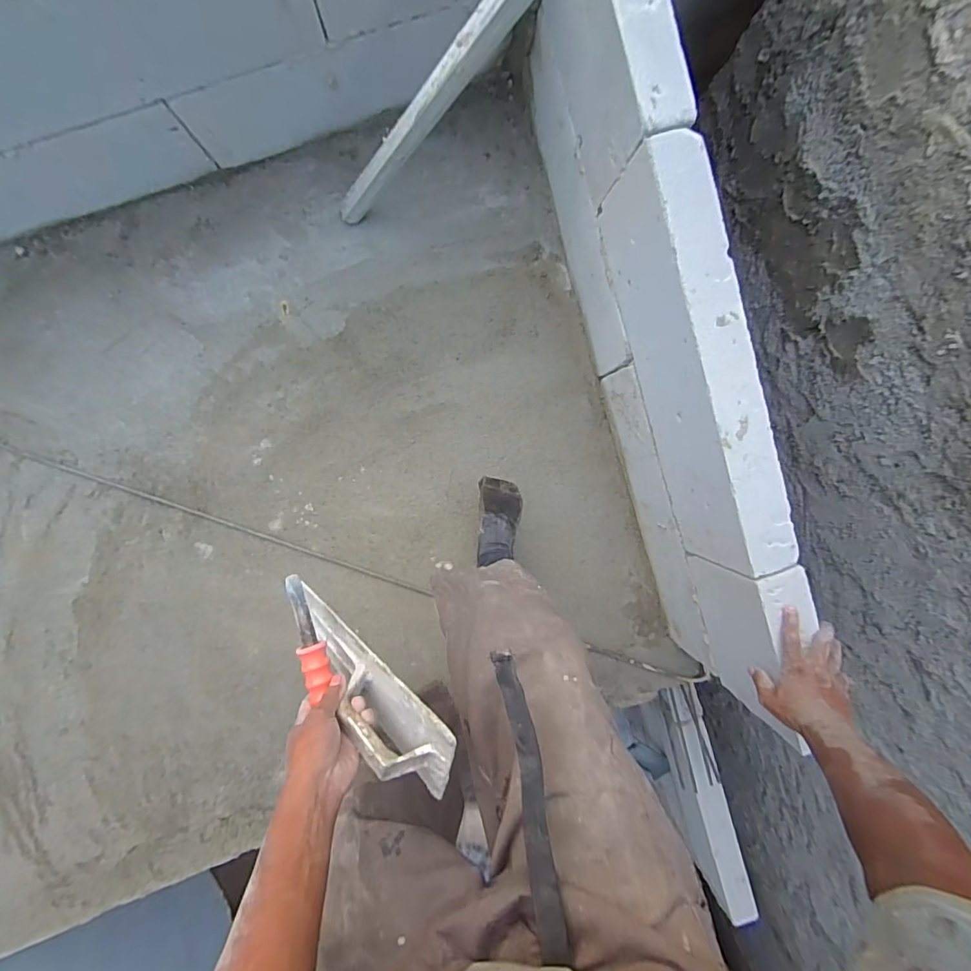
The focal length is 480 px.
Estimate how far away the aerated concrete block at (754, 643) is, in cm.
77.6
